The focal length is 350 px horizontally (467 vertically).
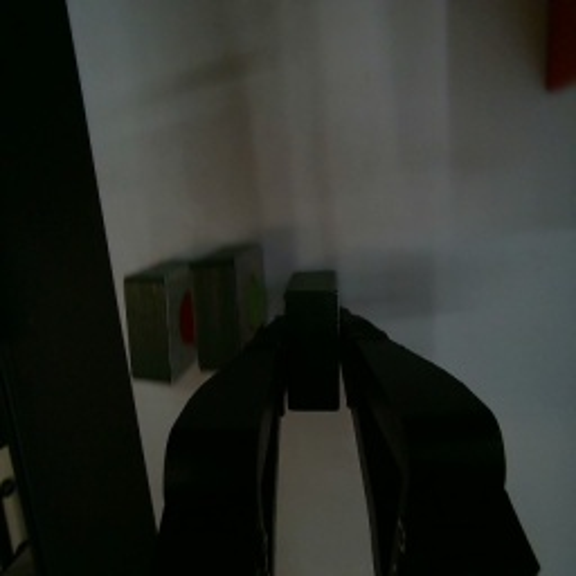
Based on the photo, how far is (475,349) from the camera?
17.9 centimetres

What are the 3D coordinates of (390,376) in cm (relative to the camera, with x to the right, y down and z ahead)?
(2.6, 1.7, 9.1)

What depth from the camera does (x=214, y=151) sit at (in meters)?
0.190

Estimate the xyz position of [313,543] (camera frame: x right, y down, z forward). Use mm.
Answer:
(15, 120, 220)

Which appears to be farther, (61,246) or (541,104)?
(61,246)

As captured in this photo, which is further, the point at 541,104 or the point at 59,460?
the point at 59,460

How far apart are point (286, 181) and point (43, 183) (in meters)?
0.155

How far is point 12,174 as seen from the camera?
0.220 metres

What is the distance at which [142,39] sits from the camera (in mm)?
188

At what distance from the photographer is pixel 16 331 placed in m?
0.240

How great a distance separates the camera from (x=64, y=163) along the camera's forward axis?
211 mm

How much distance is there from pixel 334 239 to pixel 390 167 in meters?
0.038

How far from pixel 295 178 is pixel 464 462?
0.136m

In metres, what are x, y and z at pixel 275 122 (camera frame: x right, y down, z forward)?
(-0.008, -0.064, 0.181)

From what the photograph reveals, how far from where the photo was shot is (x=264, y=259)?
0.194 metres

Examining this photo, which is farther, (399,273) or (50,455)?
(50,455)

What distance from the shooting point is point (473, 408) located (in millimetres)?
76

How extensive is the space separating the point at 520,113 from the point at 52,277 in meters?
0.273

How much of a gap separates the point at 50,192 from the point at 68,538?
19.3 centimetres

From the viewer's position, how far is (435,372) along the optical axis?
0.090 metres
